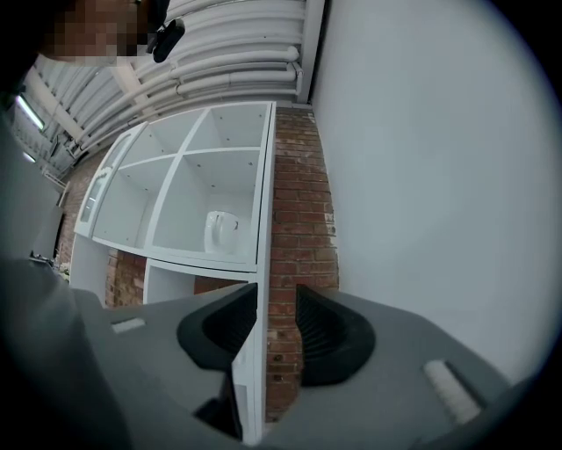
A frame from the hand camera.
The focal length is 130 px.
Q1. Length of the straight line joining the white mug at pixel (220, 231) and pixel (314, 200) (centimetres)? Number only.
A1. 53.1

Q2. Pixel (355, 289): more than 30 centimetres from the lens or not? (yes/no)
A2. Yes

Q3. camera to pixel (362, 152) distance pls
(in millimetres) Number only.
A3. 399

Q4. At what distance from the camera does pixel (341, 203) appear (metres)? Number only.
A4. 0.580

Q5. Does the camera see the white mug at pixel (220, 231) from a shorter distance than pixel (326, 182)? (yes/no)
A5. Yes

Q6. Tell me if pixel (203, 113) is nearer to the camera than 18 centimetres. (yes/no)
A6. No

